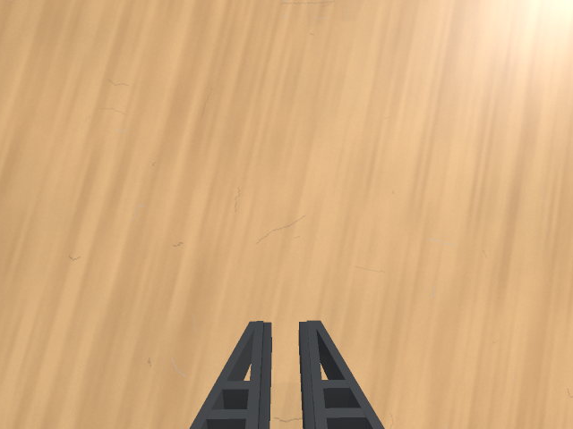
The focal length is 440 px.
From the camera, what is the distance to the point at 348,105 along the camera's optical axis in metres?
0.190

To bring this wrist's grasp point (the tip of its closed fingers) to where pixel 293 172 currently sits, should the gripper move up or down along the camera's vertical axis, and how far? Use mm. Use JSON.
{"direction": "up", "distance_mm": 49}

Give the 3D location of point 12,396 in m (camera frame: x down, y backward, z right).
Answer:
(0.068, -0.164, -0.102)

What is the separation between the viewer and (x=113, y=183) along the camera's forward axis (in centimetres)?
17.7

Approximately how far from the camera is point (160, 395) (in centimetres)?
16.9

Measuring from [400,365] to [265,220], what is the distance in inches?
3.13

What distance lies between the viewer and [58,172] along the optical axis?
176 millimetres

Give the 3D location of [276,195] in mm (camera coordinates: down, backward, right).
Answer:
(-8, -182, -4)

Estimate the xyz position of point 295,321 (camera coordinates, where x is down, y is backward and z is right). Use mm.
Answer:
(43, -177, 4)

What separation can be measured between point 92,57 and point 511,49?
18.2 cm

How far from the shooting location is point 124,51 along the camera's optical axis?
0.184 meters

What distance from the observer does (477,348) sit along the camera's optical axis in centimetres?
18.2

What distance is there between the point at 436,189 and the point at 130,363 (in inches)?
5.58

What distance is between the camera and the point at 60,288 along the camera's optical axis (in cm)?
17.1

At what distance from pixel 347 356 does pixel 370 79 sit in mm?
116

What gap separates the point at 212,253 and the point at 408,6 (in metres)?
0.138

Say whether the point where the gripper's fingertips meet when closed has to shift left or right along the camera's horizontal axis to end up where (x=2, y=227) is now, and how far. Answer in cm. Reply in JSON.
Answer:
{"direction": "left", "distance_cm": 11.0}

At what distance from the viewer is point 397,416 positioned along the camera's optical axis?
17.6 centimetres

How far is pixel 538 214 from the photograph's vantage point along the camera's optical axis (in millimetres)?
191

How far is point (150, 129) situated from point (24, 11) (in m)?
0.072

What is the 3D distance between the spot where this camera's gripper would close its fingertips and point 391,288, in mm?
75

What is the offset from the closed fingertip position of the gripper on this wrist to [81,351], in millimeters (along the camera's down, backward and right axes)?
(20, -47, -77)
